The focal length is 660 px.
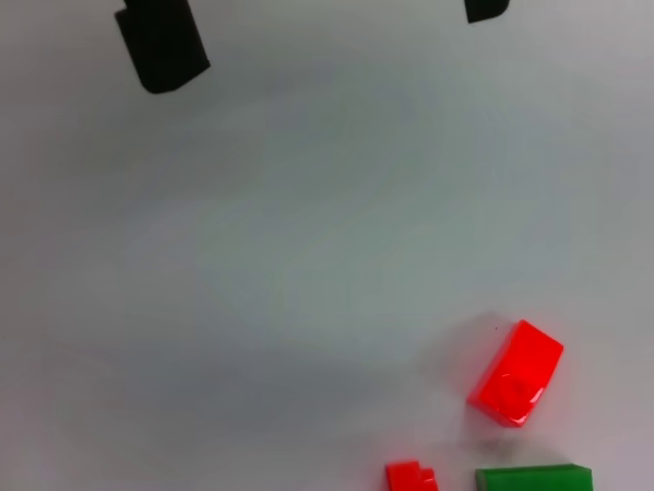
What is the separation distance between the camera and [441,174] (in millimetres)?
234

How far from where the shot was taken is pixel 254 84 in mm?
245

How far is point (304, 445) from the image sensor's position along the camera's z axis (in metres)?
0.212

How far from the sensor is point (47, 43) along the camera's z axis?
252mm

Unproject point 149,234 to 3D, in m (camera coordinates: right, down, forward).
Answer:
(-0.062, -0.004, 0.232)

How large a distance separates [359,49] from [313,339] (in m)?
0.108

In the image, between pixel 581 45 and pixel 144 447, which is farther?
pixel 581 45

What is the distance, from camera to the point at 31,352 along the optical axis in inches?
8.76

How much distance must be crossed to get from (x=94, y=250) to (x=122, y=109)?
5.3 cm

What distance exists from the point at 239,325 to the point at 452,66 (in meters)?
0.121

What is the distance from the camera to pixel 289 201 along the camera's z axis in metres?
0.233

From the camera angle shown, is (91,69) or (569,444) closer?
(569,444)

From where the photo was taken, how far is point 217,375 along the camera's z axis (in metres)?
0.219

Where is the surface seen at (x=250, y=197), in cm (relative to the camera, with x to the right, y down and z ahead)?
(-2.7, -1.7, 23.4)

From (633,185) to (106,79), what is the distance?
19.2 cm

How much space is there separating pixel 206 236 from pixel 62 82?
0.081 m

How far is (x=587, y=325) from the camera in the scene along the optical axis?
8.64 inches

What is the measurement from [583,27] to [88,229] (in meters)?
0.192

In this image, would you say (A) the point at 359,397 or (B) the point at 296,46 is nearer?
(A) the point at 359,397

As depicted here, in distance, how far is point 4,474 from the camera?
0.212 meters

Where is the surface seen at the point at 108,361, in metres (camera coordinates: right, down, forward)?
(-0.072, 0.038, 0.221)
